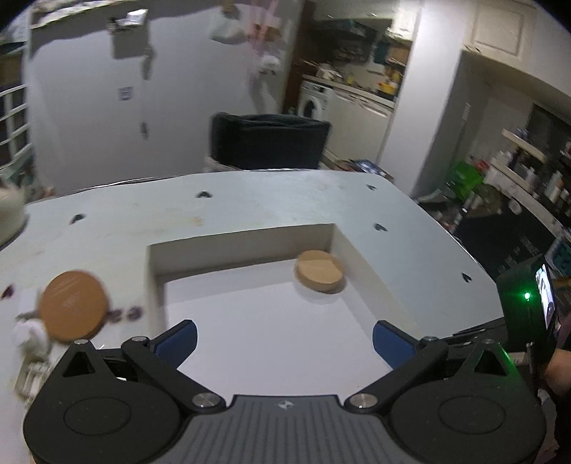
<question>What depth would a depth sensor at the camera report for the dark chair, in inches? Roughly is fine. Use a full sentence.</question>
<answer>Relative to the camera, the dark chair sits at a depth of 28 inches.</answer>
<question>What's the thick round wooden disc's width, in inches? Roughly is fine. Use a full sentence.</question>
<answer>The real-world width of the thick round wooden disc is close to 3 inches.</answer>
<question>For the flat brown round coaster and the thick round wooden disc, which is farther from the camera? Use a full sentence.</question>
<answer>Of the two, the flat brown round coaster and the thick round wooden disc, the farther is the thick round wooden disc.</answer>
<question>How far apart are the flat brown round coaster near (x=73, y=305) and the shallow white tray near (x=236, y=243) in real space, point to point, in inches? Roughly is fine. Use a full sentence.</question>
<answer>As the crow flies, the flat brown round coaster to the shallow white tray is 9 inches.</answer>
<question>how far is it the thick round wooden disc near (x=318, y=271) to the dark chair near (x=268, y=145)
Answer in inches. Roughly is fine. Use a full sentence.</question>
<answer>In the real scene, the thick round wooden disc and the dark chair are separated by 20 inches, point to point.</answer>
